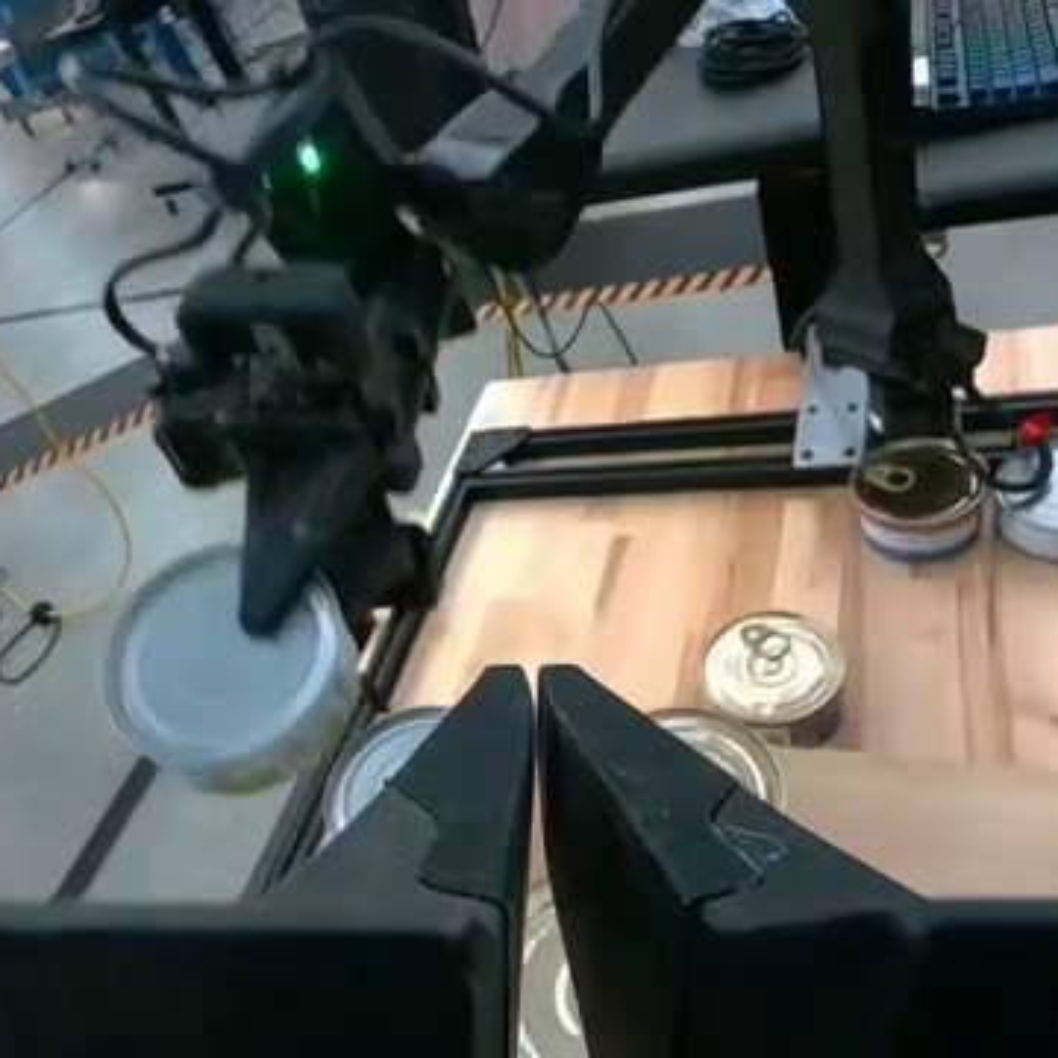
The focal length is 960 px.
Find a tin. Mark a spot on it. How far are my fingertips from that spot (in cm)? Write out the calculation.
Where the fingertips would meet: pixel (534, 704), depth ≈ 11.0 cm
Tin: pixel (774, 674), depth ≈ 58.3 cm
Ahead = object depth - fingertip depth = 58.3 - 11.0 = 47.3 cm
Right of the fingertips ≈ 19.1 cm
Down from the fingertips ≈ 6.5 cm
Straight-line distance = √(ahead² + right² + down²) = √(47.3² + 19.1² + 6.5²) = 51.4 cm
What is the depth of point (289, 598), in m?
0.32
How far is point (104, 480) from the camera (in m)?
2.94
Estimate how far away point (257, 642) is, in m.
0.32
